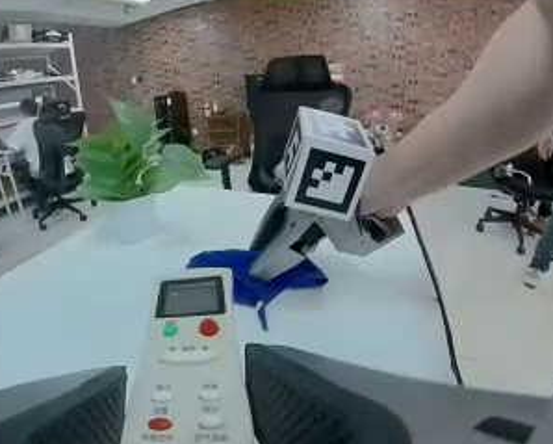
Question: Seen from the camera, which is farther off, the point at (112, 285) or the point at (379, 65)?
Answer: the point at (379, 65)

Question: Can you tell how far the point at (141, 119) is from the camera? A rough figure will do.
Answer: 33 cm

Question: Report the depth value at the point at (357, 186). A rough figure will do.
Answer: 23 cm

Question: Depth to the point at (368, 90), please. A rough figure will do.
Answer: 374 cm

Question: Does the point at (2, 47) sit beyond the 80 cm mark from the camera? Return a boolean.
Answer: true

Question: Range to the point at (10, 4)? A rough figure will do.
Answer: 179 cm

